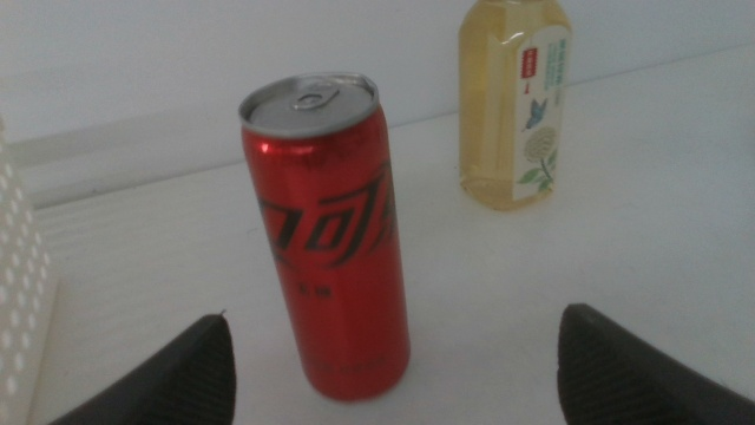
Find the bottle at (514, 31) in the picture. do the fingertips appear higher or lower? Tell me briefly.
The fingertips are lower in the picture.
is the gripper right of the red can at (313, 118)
Yes.
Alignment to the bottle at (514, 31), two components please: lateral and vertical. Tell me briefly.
Roughly 7.5 cm right and 5.9 cm up.
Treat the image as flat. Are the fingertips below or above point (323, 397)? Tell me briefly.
The fingertips appear above point (323, 397) in the image.
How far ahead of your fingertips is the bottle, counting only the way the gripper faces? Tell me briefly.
I'd say 22.5 cm.
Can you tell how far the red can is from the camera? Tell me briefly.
18.2 cm, roughly.
